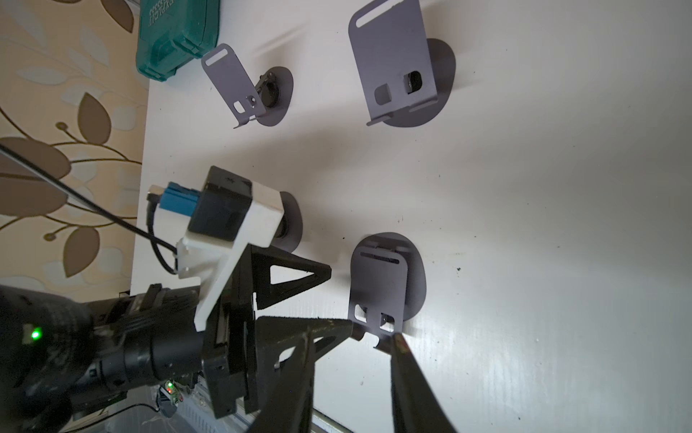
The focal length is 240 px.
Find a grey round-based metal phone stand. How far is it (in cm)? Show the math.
Position in the image: (387, 271)
Endpoints: (350, 290), (426, 294)
Size in the image = sqrt((426 - 350)^2 + (294 - 290)^2) = 76 px
Actual size: about 7.3 cm
Depth = focal length * actual size / size in the image = 240 * 7.3 / 76 = 23.1 cm
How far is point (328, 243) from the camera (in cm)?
28.8
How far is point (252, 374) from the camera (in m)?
0.174
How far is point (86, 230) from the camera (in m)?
0.592
